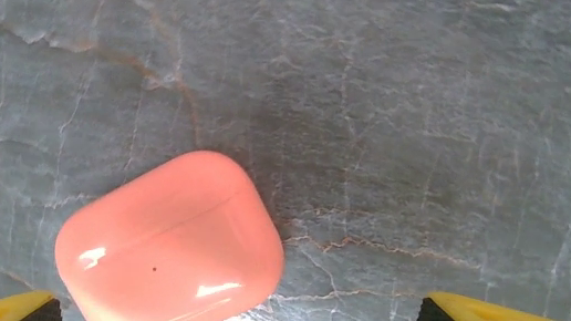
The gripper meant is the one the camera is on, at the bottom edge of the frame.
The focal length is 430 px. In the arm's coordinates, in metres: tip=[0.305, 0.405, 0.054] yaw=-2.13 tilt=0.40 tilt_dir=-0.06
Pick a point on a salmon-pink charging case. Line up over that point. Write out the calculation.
Salmon-pink charging case: at (172, 255)
Where the gripper would land: (251, 281)
Offset right in the picture ≈ -0.020 m
Offset up in the picture ≈ 0.007 m
Picture right, in the arm's axes = (cos(yaw), sin(yaw)) = (cos(-2.13), sin(-2.13)) = (-0.531, -0.848)
Picture up, in the arm's axes = (-sin(yaw), cos(yaw)) = (0.848, -0.531)
Move = offset right × picture right + offset up × picture up = -0.020 × (-0.531, -0.848) + 0.007 × (0.848, -0.531) = (0.017, 0.013) m
Goal = tip + move = (0.305, 0.405) + (0.017, 0.013) = (0.322, 0.418) m
Length of the move = √(0.017² + 0.013²) = 0.021 m
Lined up before moving (within 0.02 m)? 0.021 ≥ 0.02, so no
